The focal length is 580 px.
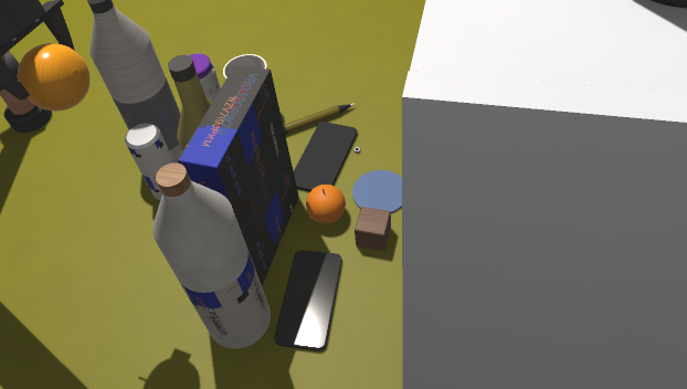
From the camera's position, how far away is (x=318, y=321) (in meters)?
0.78

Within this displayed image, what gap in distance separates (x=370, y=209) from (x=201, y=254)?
31.4 cm

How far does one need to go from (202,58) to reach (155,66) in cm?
15.1

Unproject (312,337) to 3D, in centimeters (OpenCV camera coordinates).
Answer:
(-4.2, 18.8, 77.1)

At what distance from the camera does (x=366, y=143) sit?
3.232 ft

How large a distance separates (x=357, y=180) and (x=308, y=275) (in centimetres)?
18.6

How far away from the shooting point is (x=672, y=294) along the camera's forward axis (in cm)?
32.6

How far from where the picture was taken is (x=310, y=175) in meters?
0.94

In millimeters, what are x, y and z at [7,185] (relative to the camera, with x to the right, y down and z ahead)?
(-587, -16, 991)

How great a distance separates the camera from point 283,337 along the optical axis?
0.77 m

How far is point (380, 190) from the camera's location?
3.005 feet

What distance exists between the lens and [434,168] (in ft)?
0.94

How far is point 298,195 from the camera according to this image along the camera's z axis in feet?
3.04

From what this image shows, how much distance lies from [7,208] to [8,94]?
8.31 inches

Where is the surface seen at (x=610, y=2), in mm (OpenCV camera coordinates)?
(128, -92, 283)

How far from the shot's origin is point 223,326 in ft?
2.38
